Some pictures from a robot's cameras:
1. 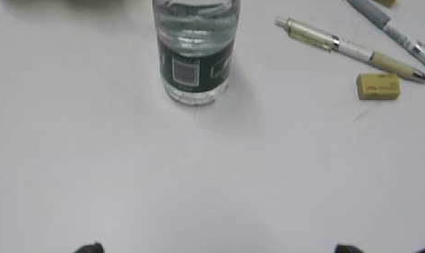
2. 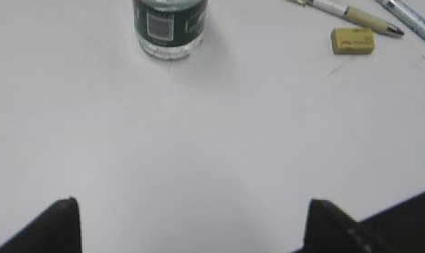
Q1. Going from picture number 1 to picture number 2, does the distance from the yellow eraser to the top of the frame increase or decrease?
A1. decrease

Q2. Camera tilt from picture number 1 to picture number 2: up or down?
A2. down

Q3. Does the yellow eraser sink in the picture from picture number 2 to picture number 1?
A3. yes

